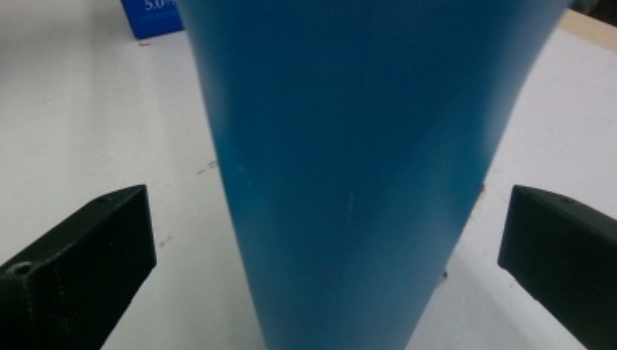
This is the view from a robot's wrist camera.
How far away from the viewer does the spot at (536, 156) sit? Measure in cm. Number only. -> 22.6
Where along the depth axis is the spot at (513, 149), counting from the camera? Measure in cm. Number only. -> 23.0
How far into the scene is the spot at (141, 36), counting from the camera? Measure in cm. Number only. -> 33.6
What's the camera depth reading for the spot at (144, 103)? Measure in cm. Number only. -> 26.6
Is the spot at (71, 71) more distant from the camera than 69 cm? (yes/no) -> no
